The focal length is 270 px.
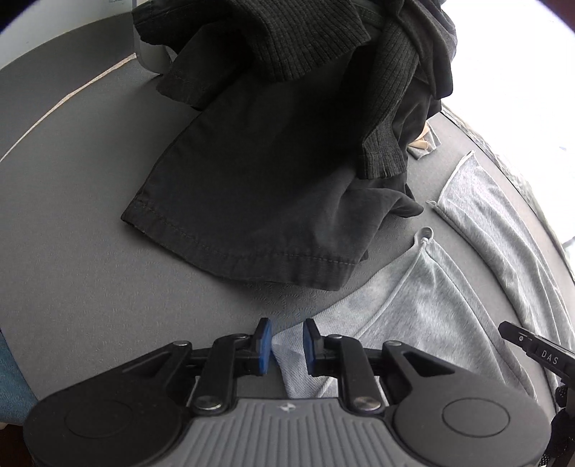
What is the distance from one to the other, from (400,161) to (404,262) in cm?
10.3

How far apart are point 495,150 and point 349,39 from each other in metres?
0.528

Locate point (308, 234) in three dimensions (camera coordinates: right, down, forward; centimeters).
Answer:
(1.3, -1.6, 16.0)

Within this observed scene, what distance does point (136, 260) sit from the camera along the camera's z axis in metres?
0.173

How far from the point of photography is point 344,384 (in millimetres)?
69

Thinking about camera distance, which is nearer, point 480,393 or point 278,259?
point 480,393

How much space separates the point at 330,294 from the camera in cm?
20.1

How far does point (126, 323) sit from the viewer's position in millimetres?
153

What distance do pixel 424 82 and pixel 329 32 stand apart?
0.493 ft

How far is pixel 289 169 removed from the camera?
216mm

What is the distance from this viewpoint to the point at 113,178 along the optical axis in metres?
0.195

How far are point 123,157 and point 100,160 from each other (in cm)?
2.5

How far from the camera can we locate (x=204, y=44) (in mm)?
131

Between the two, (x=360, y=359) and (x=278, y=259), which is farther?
(x=278, y=259)

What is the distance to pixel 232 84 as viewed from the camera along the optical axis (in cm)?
16.9

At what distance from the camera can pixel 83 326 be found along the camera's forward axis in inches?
5.63

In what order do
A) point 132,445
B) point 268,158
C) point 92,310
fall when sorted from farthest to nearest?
point 268,158
point 92,310
point 132,445

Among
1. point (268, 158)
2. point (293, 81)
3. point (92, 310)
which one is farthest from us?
point (268, 158)

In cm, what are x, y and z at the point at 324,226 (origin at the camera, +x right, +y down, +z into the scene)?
(2.3, -2.2, 16.4)

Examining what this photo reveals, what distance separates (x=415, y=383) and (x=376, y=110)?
0.191 metres

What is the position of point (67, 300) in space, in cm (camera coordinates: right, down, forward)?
(-15.9, 2.8, 14.6)

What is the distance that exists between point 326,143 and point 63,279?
0.793 feet
